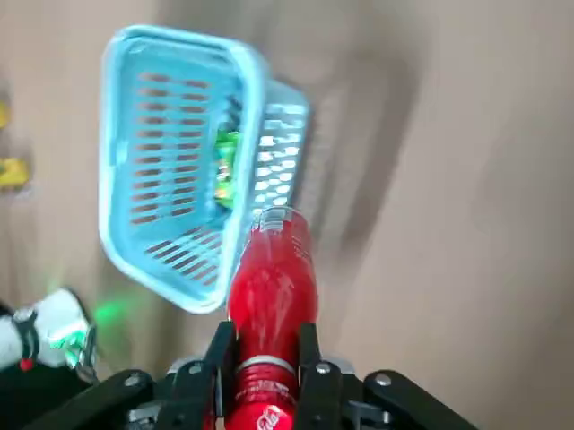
Tell me how far into the scene the cola @ (272,296) sits, measured from the camera. Use centimeters. Roughly is fine. Leave out the unit.

17

Which sits closer to the camera, pixel (517,331) or pixel (27,151), in this frame?

pixel (517,331)

Which is further into the scene, pixel (213,344) or pixel (387,351)?

pixel (387,351)

Depth to pixel (137,147), please. Use centimeters. Roughly is fine. Leave out the unit.

48

Check whether the distance from the camera to pixel (517,134) exceeds 20 centimetres. Reply YES or NO.

YES

